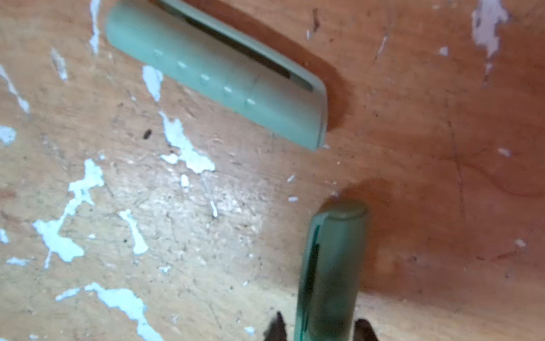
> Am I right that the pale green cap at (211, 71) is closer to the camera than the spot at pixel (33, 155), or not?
Yes
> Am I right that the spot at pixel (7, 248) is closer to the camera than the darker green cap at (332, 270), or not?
No
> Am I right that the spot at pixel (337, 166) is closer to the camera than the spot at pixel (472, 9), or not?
No
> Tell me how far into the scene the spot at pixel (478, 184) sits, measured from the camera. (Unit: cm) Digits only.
9.1
